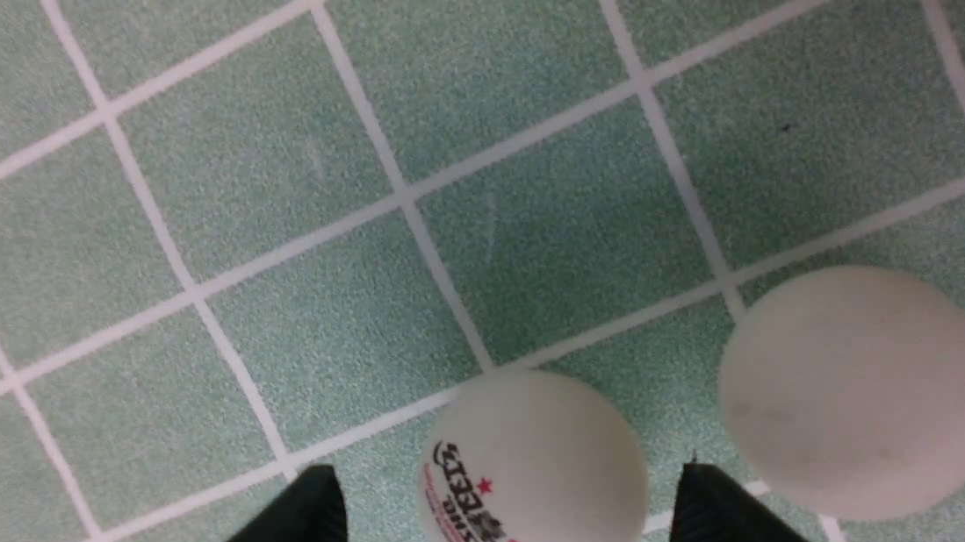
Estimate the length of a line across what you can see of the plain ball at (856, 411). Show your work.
Actual size: about 3.8 cm
Edge pixels: (842, 519), (875, 267)
Size in pixels = sqrt((875 - 842)^2 + (519 - 267)^2) = 254 px
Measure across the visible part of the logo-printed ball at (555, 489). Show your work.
Actual size: about 3.6 cm
Edge pixels: (419, 484), (649, 494)
Size in pixels = sqrt((649 - 419)^2 + (494 - 484)^2) = 230 px
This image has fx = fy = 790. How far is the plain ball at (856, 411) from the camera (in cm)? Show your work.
Depth = focal length * actual size / size in pixels = 790 * 3.8 / 254 = 11.8 cm
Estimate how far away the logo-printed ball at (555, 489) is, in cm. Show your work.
Depth = focal length * actual size / size in pixels = 790 * 3.6 / 230 = 12.4 cm
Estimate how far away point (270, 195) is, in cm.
15.5
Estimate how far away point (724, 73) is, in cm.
13.9
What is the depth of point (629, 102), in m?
0.142
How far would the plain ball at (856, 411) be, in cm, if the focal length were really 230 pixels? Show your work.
Depth = focal length * actual size / size in pixels = 230 * 3.8 / 254 = 3.4 cm
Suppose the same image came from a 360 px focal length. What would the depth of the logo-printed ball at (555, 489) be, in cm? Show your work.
Depth = focal length * actual size / size in pixels = 360 * 3.6 / 230 = 5.6 cm
